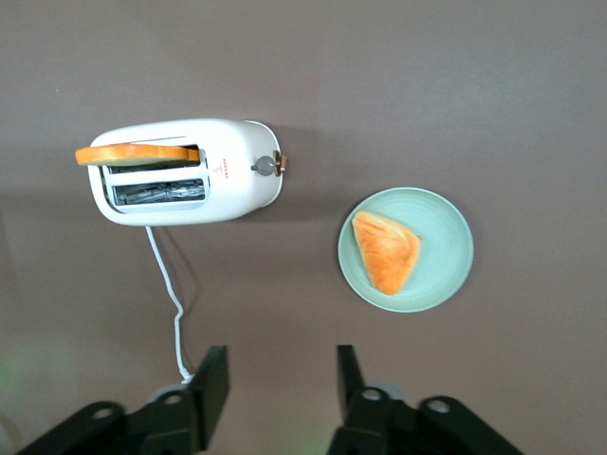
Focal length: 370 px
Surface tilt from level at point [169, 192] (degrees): 3
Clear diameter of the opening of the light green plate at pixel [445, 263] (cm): 18.3
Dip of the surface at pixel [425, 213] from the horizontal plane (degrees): 3
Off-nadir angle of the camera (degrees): 17
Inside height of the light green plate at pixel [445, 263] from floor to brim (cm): 1.1
